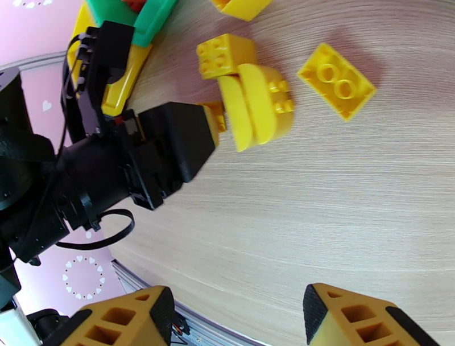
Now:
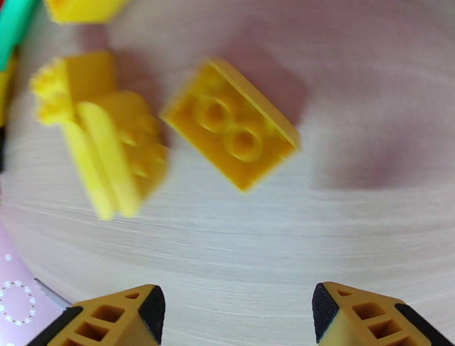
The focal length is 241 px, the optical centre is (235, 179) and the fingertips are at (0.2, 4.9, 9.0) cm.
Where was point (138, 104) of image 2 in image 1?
[275, 73]
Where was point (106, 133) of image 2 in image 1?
[258, 84]
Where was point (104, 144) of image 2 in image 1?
[256, 91]
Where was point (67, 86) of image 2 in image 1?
[229, 53]
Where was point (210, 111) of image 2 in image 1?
[326, 72]
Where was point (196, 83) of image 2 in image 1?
[317, 56]
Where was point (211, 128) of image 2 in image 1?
[327, 81]
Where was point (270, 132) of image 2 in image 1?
[361, 83]
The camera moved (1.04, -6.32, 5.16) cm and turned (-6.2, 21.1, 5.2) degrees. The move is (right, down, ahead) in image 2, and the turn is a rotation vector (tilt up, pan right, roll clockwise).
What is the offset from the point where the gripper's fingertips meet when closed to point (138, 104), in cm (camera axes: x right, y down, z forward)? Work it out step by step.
Same point in image 1: (275, 73)
Lens distortion: too large to triangulate
Estimated depth ~ 11.1 cm
Right of the camera ~ -5.0 cm
Down from the camera ~ -3.8 cm
Offset = (right, down, depth) - fingertips = (-5.0, -3.8, 11.1) - (0.2, 4.9, 9.0) = (-5.2, -8.7, 2.1) cm
Would the fingertips close on that exact spot? no
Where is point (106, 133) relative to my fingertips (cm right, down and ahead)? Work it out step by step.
Same point in image 1: (258, 84)
Lens distortion: small
Without the rotation = (258, 84) rotated by (6.2, -21.1, -5.2) degrees = (155, 50)
Shift in y = 50 - 133 = -83 px
Pixels from centre = 50 - 179 = -129 px
Depth = (focal length * move down - pixels from centre * move ahead) / shift = (241 * (-6.32) - (-129) * 5.16) / (-83) = (-1523.12 - (-665.64)) / (-83) = -857.48 / (-83) = 10.3 cm
Right of the camera ~ -6.4 cm
Down from the camera ~ -2.3 cm
Offset = (right, down, depth) - fingertips = (-6.4, -2.3, 10.3) - (0.2, 4.9, 9.0) = (-6.6, -7.2, 1.3) cm
Would the fingertips close on that exact spot? no
